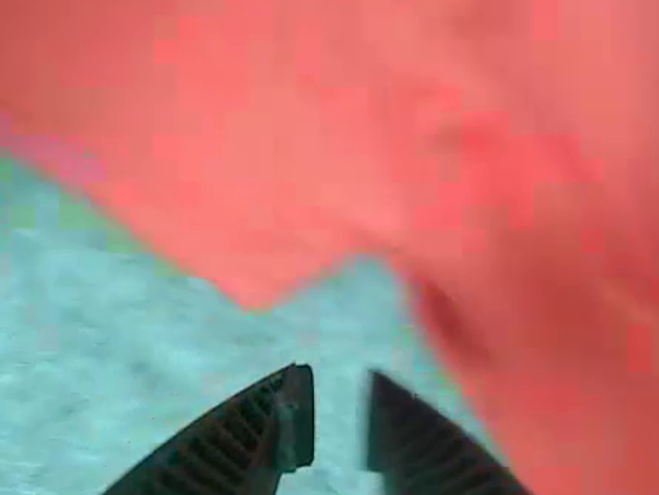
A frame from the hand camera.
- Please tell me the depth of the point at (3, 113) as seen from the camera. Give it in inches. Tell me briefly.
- The point at (3, 113) has a depth from the camera of 6.6 in.
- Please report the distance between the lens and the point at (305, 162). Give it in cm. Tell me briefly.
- From the lens, the point at (305, 162) is about 17.0 cm away.
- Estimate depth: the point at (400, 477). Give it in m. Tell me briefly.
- The distance between the lens and the point at (400, 477) is 0.099 m.
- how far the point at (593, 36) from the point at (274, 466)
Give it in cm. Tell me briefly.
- Measured point to point, the point at (593, 36) and the point at (274, 466) are 12.0 cm apart.
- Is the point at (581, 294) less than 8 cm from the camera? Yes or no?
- No
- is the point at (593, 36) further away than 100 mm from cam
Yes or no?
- Yes
